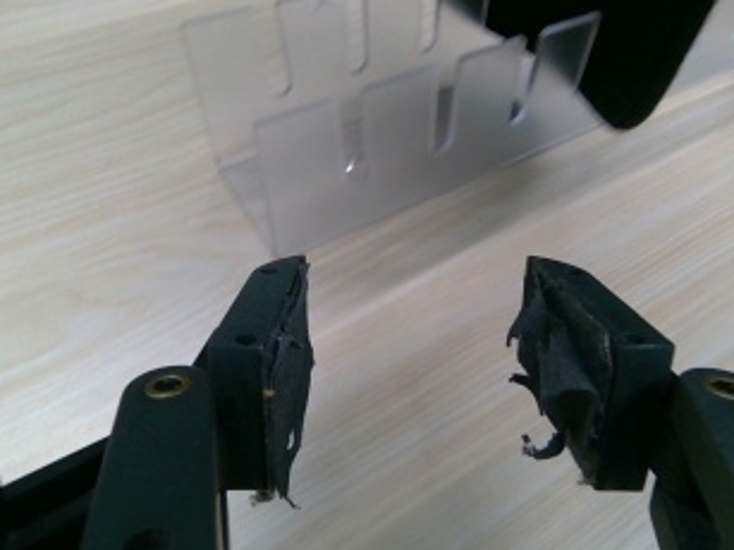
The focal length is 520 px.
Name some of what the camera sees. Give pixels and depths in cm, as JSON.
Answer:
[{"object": "rack", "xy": [369, 139], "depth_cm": 18.2}, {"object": "cap", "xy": [629, 46], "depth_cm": 18.5}]

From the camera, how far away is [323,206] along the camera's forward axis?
196 mm

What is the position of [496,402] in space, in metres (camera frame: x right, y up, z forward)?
(0.044, -0.044, 0.177)

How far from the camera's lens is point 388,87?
0.555 feet

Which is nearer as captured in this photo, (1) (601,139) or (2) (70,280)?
(2) (70,280)

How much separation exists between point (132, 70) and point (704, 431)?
1.033ft

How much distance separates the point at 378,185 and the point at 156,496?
0.165m

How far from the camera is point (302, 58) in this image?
21.6 centimetres

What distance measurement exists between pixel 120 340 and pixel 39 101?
16.4 centimetres

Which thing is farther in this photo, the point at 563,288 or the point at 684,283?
the point at 684,283

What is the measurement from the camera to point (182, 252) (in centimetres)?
21.4

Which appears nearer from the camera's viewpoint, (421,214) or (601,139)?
(421,214)

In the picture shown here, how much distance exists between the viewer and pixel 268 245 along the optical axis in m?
0.217

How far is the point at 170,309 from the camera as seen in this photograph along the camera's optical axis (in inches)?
7.74

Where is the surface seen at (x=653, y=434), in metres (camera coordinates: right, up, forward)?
(0.043, -0.024, 0.076)

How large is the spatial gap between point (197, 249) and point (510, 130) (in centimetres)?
14.3

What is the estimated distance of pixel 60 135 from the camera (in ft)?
0.839

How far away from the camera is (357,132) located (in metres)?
0.182
